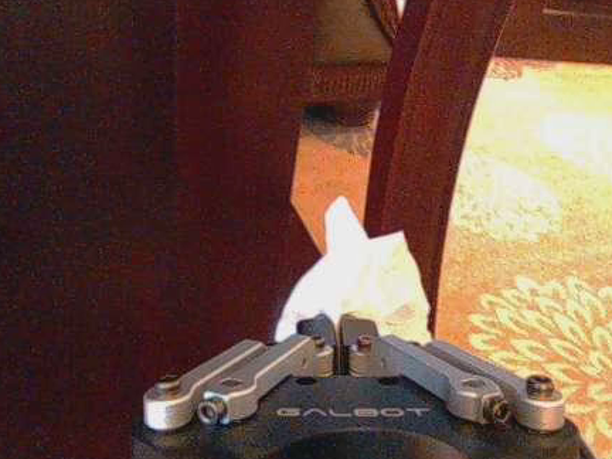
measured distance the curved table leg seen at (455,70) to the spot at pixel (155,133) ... 43.9 centimetres
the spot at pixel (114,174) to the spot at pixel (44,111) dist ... 11.9 centimetres
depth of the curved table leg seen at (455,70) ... 39.8 centimetres
